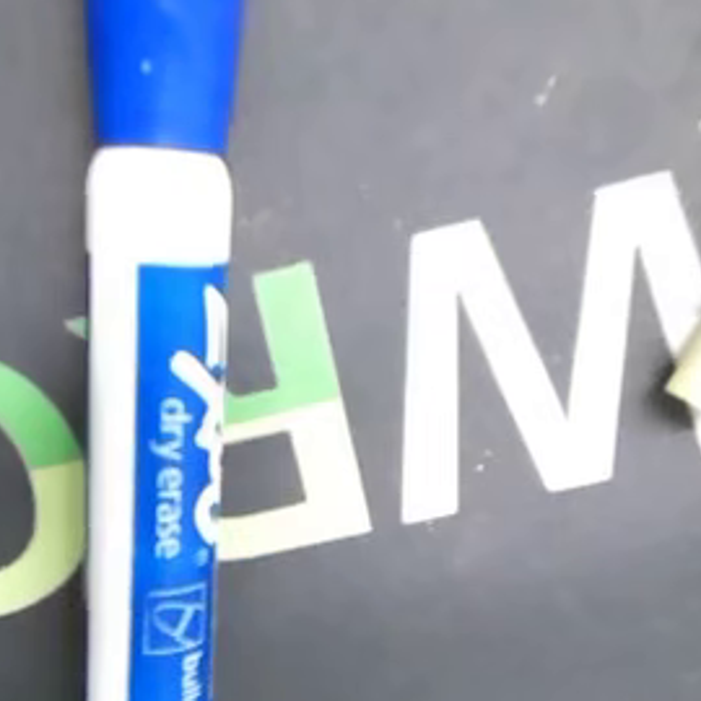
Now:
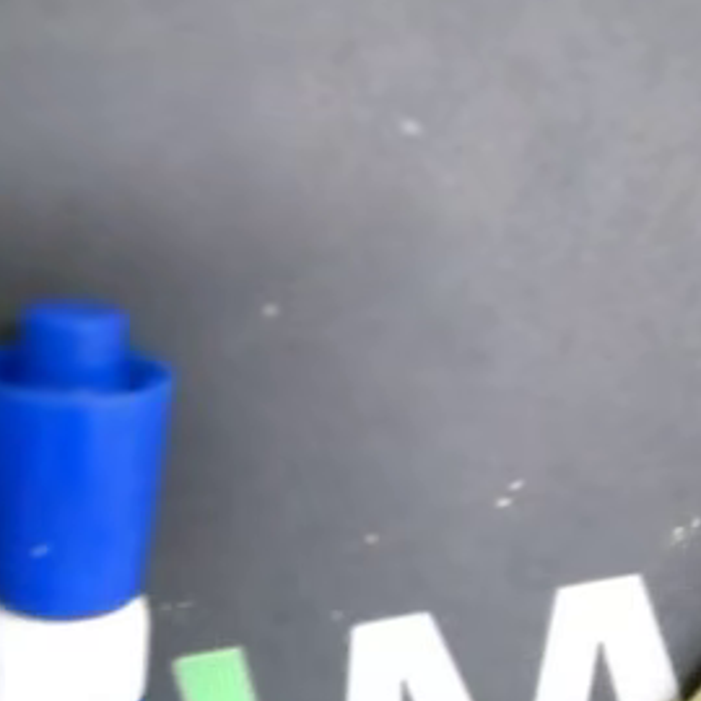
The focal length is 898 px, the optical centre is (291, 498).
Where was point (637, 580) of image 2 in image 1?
[668, 176]
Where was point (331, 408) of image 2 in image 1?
[389, 5]
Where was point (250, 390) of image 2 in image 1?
out of view
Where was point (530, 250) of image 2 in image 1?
out of view
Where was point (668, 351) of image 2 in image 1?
out of view
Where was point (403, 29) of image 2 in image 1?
out of view
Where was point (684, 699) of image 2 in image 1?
out of view
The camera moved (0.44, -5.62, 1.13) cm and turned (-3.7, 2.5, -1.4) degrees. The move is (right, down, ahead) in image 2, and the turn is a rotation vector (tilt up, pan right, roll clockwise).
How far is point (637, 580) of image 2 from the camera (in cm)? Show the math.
Same point in image 1: (668, 176)
Lens distortion: small
Corrected for the turn = (668, 176) rotated by (3.7, -2.5, 1.4) degrees = (640, 124)
Shift in y = 124 - 580 = -456 px
Pixels from centre = 124 - 498 = -374 px
Depth = (focal length * move down - pixels from centre * move ahead) / shift = (898 * (-5.62) - (-374) * 1.13) / (-456) = (-5046.76 - (-422.62)) / (-456) = -4624.14 / (-456) = 10.1 cm
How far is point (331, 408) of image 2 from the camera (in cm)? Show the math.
Same point in image 1: (389, 5)
Lens distortion: small
Corrected for the turn = (389, 5) rotated by (3.7, -2.5, 1.4) degrees = (366, -69)
Shift in y = -69 - 408 = -477 px
Pixels from centre = -69 - 498 = -567 px
Depth = (focal length * move down - pixels from centre * move ahead) / shift = (898 * (-5.62) - (-567) * 1.13) / (-477) = (-5046.76 - (-640.71)) / (-477) = -4406.05 / (-477) = 9.2 cm
